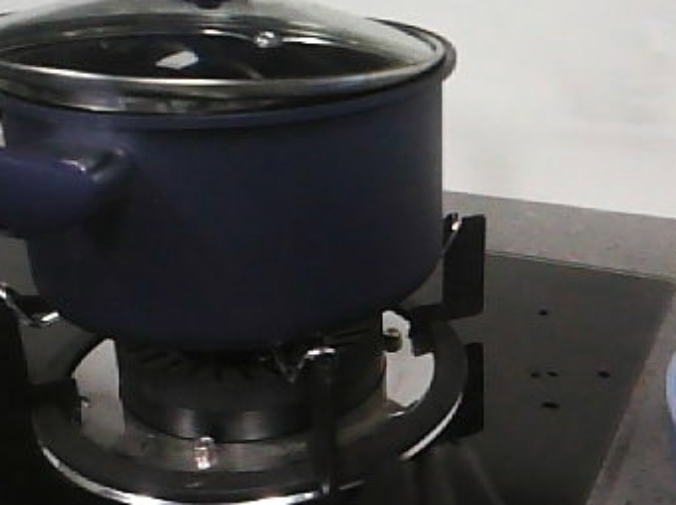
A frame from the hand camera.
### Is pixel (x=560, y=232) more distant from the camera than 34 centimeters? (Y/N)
Y

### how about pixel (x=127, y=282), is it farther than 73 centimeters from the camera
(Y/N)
N

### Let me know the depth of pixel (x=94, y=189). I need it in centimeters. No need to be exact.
About 30 centimeters

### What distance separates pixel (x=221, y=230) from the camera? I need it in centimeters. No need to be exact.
About 31 centimeters

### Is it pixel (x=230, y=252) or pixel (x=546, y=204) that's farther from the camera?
Pixel (x=546, y=204)

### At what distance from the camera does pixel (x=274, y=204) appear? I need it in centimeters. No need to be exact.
About 31 centimeters

